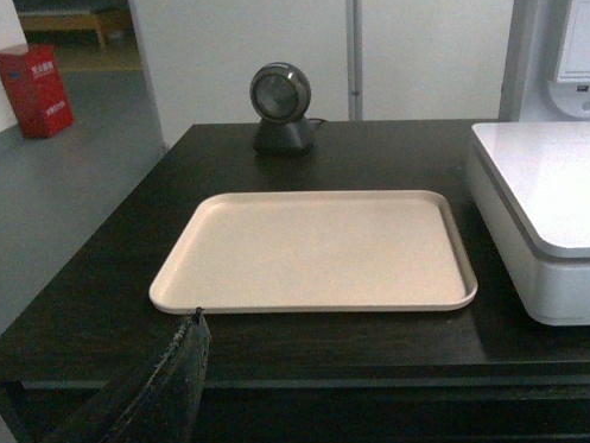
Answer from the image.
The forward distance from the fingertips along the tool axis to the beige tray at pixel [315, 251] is 13.5 in.
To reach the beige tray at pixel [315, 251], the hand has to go left.
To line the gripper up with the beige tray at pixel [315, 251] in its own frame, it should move 2.1 in left and 8.3 in down.
